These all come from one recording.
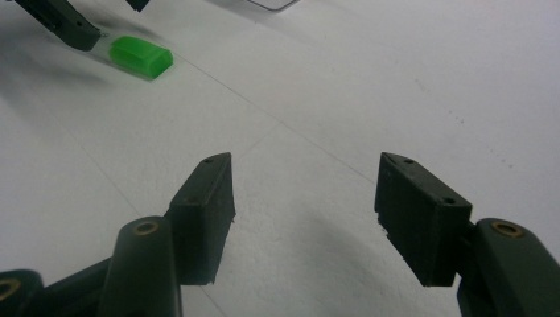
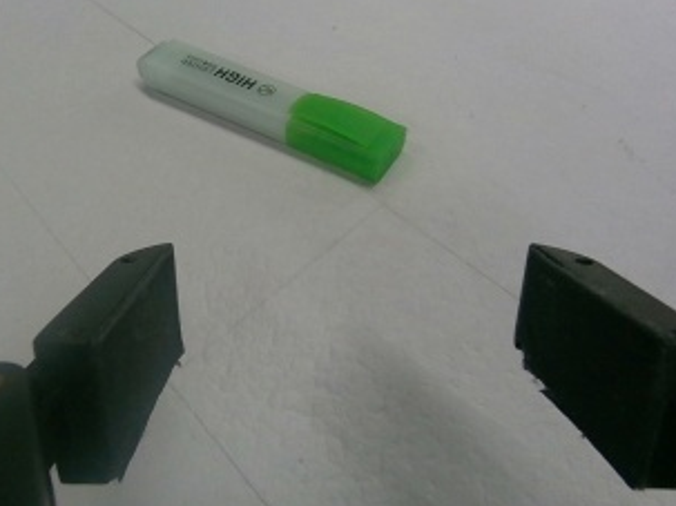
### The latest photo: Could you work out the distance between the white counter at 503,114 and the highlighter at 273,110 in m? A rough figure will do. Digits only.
0.09

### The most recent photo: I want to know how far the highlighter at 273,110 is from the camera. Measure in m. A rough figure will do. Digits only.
0.18

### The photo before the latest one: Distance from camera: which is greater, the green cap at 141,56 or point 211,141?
green cap at 141,56

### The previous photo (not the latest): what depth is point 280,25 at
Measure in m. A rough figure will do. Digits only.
0.24

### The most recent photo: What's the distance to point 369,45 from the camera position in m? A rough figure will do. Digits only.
0.23

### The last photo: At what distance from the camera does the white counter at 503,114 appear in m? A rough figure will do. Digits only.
0.20

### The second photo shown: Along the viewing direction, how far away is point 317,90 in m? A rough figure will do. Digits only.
0.21

